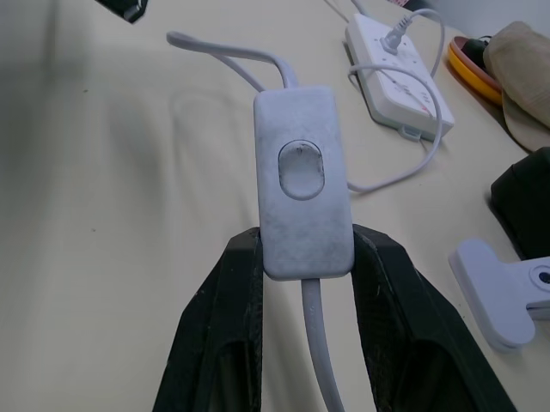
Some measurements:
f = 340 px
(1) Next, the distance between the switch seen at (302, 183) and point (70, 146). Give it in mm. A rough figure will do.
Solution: Around 148 mm.
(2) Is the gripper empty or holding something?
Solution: Holding something
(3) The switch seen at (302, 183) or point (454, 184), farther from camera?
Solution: It would be point (454, 184).
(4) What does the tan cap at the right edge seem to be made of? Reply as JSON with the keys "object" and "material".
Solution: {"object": "tan cap", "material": "fabric"}
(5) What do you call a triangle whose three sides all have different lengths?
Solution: A scalene triangle
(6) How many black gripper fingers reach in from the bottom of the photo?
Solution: There are two black gripper fingers.
